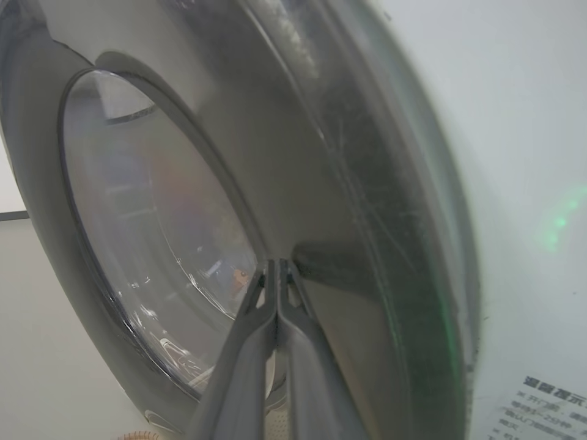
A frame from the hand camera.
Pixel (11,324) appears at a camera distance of 26 inches.
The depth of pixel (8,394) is 21 inches.
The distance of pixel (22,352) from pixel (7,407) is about 5 inches.
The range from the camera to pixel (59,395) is 22 inches.
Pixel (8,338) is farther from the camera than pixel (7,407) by 5 inches.
